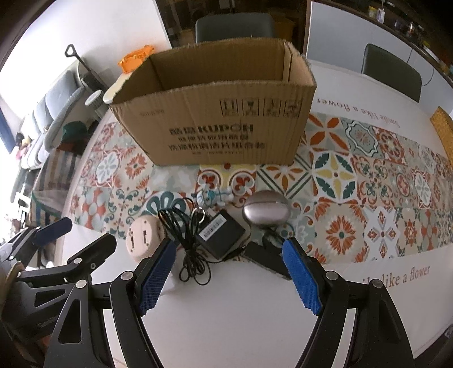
Q: Planning a pinch grasp on the black power adapter @ (222, 231): how wide is it? [millimetres]
A: Around 51 mm across.
Q: distance camera the black power adapter @ (222, 231)
[millimetres]
A: Looks like 209 mm.
